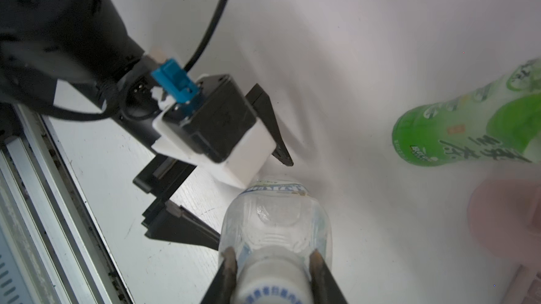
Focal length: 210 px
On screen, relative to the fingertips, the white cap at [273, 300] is lower.
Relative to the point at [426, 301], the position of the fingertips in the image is higher.
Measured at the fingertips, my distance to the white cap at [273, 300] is 1.1 in.
